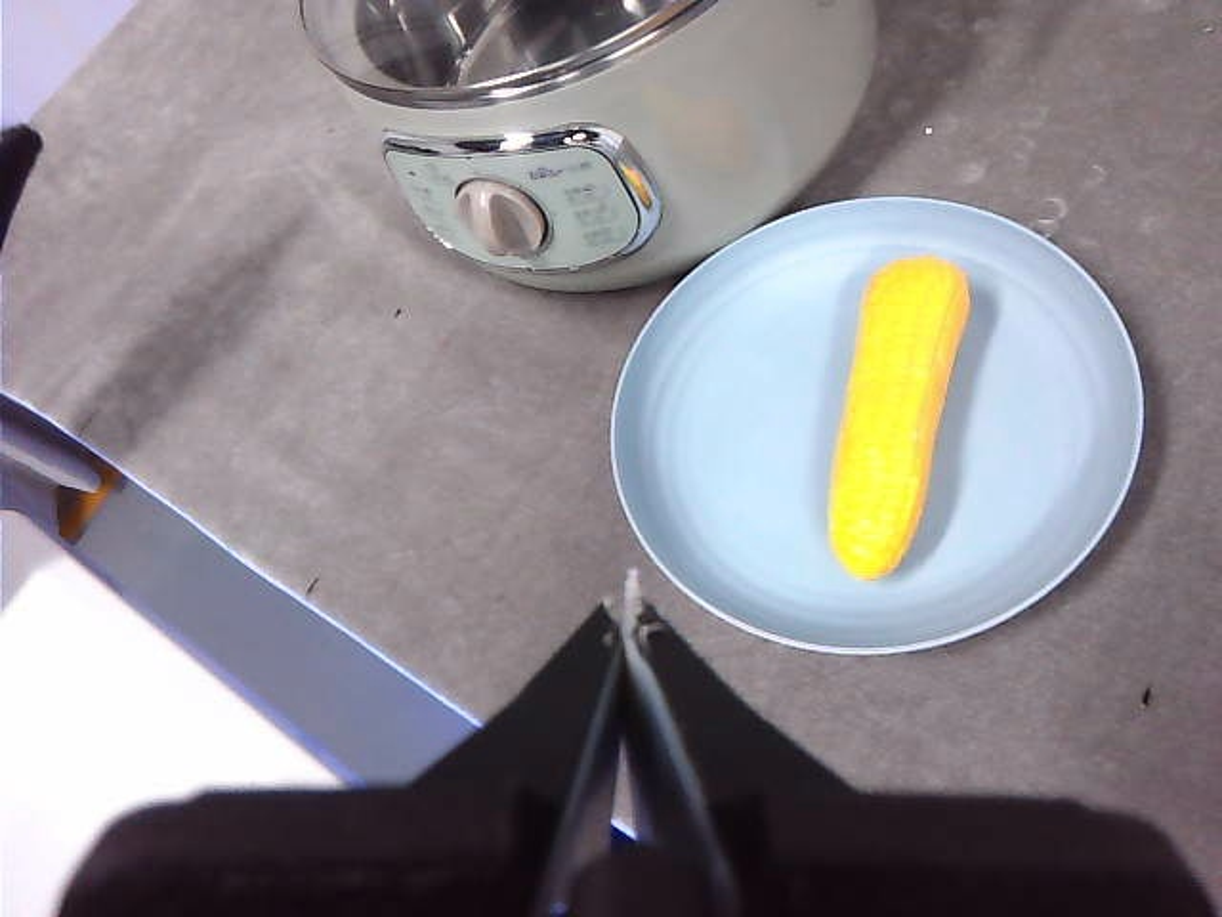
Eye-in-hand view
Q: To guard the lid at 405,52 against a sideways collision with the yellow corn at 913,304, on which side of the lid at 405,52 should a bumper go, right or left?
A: Right
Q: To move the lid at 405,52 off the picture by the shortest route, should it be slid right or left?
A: Left
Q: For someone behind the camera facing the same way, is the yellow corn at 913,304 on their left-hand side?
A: No
